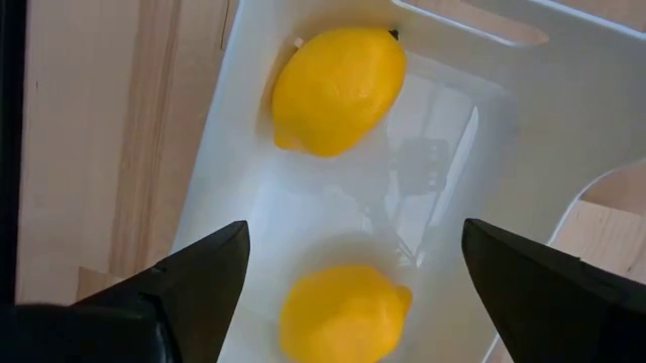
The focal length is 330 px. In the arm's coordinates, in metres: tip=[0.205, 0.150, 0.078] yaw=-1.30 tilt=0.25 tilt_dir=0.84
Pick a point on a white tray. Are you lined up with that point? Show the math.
White tray: pixel (454, 151)
Where the gripper would land: (358, 194)
Error right in the picture ≈ 0.052 m
Error up in the picture ≈ 0.025 m
Picture right, in the arm's axes = (cos(yaw), sin(yaw)) = (cos(-1.30), sin(-1.30)) = (0.267, -0.964)
Picture up, in the arm's axes = (-sin(yaw), cos(yaw)) = (0.964, 0.267)
Move = error right · picture right + error up · picture up = 0.052 · (0.267, -0.964) + 0.025 · (0.964, 0.267) = (0.038, -0.043) m
Target = tip + move = (0.205, 0.150) + (0.038, -0.043) = (0.243, 0.107) m
Length of the move = √(0.038² + (-0.043)²) = 0.057 m
Lined up (within 0.02 m)? 0.057 ≥ 0.02, so no
